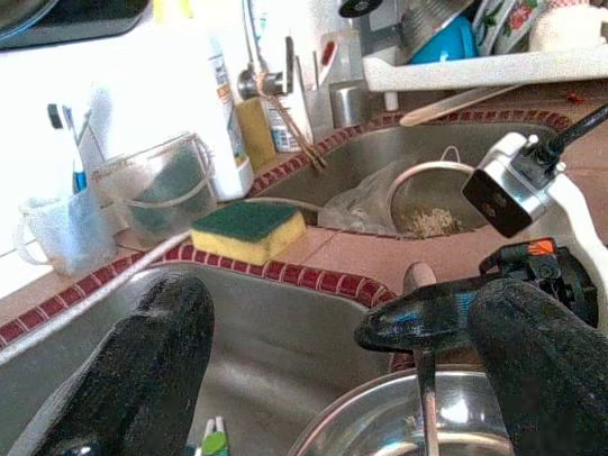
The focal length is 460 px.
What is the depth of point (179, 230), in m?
0.47
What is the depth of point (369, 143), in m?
0.77
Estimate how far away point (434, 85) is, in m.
0.72
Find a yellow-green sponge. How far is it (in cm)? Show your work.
Position in the image: (250, 233)
Endpoints: (192, 230), (299, 235)
Size in the image = √((299 − 192)² + (235 − 230)²) = 107 px
Actual size ≈ 10.5 cm
Depth = focal length × actual size ÷ size in the image = 460 × 10.5 ÷ 107 = 45.1 cm
